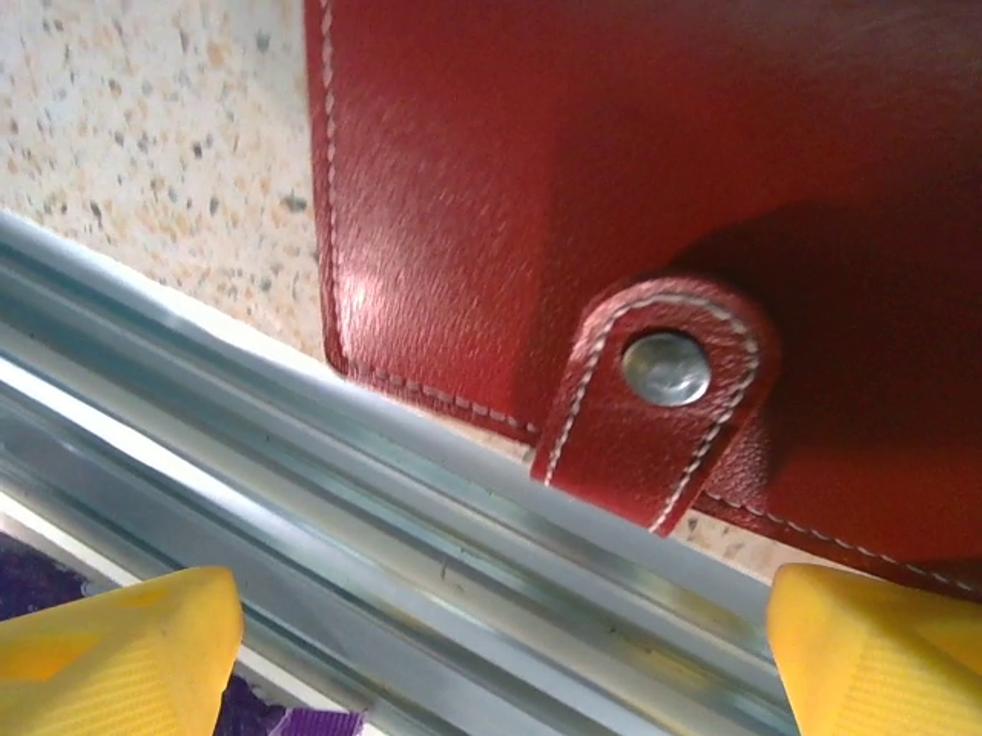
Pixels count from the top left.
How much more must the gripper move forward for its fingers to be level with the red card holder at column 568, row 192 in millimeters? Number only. 10
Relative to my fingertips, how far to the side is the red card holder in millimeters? 8 right
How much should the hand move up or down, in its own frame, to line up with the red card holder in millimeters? 59 up
